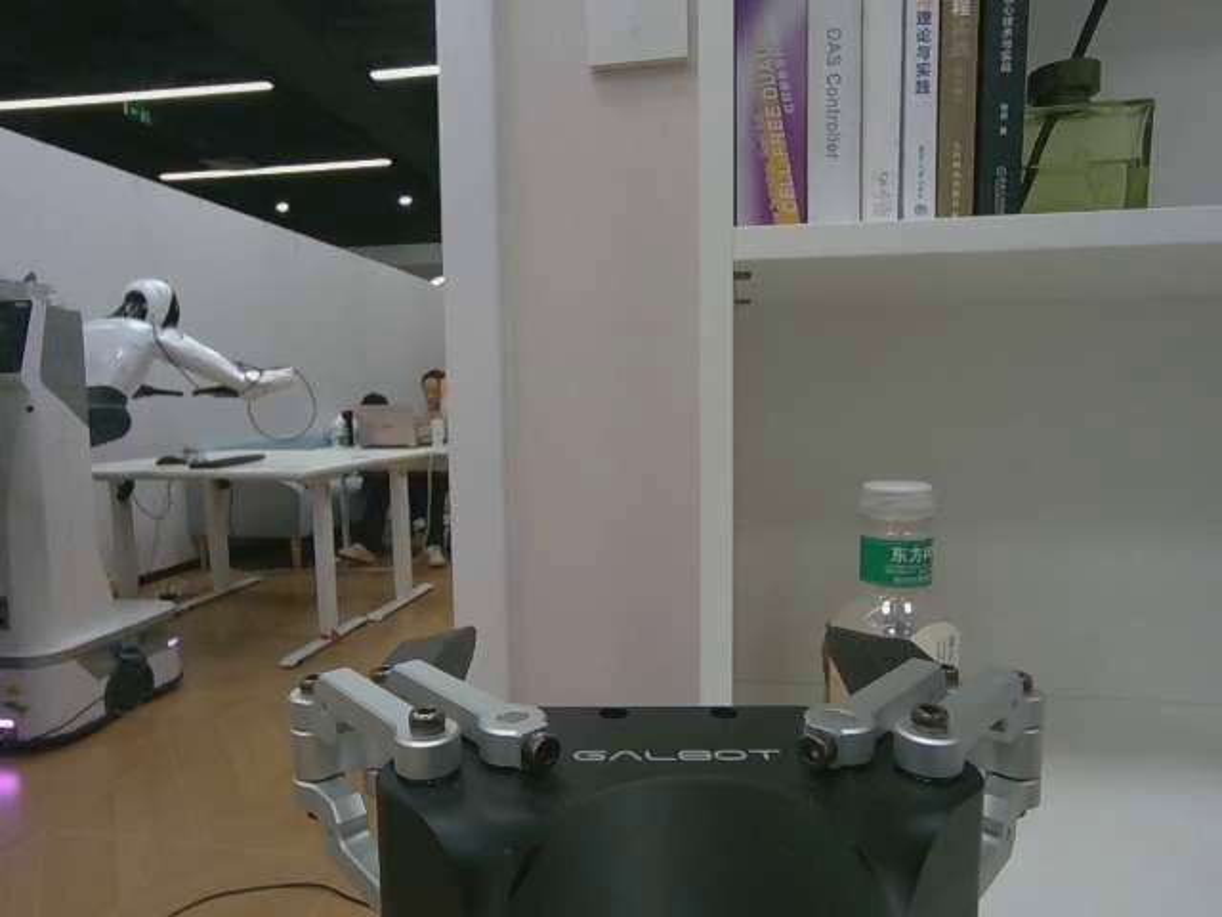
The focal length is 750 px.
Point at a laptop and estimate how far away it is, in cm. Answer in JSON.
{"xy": [384, 425], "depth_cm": 421.6}
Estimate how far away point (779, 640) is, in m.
0.66
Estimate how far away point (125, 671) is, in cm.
229.9
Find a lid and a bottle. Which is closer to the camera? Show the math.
Lid: pixel (884, 497), depth ≈ 42.3 cm
Bottle: pixel (1083, 148), depth ≈ 47.1 cm
Depths: 42.3 < 47.1
Closer to the camera: lid
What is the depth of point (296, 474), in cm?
286.4
